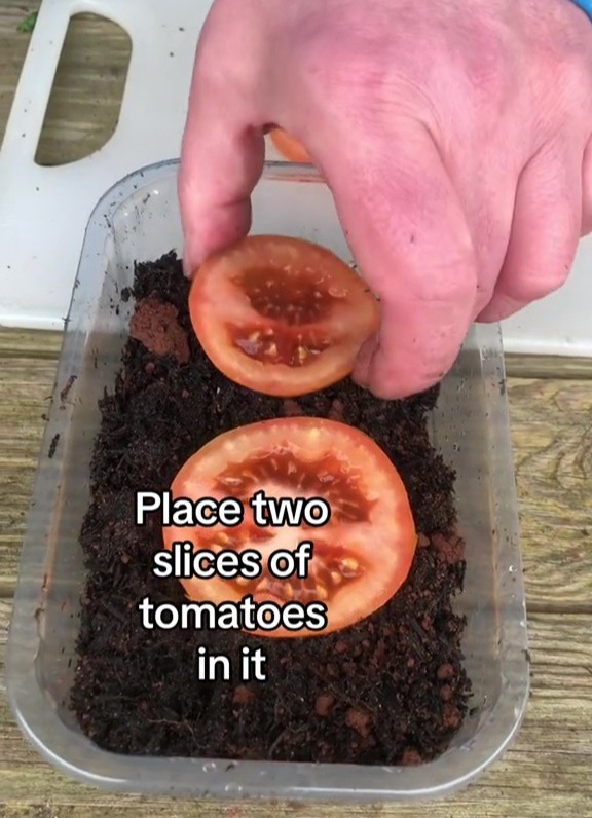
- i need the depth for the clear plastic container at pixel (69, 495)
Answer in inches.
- I'd estimate 13.4 inches.
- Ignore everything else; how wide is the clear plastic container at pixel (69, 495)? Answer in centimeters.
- That'd be about 14.4 centimeters.
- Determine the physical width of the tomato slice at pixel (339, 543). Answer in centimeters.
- It's about 6.1 centimeters across.
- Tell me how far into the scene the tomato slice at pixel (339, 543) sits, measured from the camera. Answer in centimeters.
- 33.0 centimeters from the camera.
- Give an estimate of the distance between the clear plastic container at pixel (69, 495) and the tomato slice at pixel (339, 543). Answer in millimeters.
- It comes to 70 millimeters.
